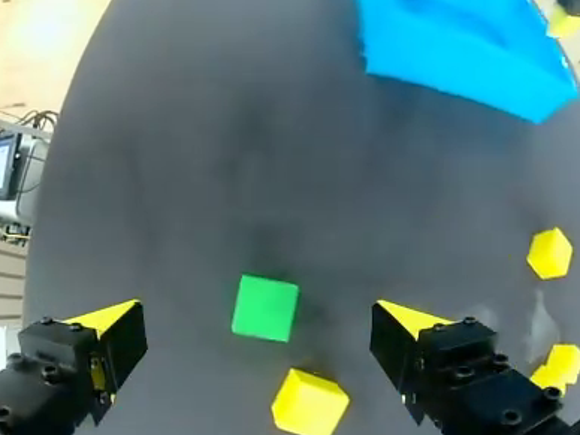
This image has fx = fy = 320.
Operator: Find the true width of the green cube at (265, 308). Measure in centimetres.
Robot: I'd put it at 3.0 cm.
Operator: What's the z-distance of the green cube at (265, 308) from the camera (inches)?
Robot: Somewhere near 5.9 in.
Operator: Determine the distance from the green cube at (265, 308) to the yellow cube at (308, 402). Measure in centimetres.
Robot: 5.6 cm
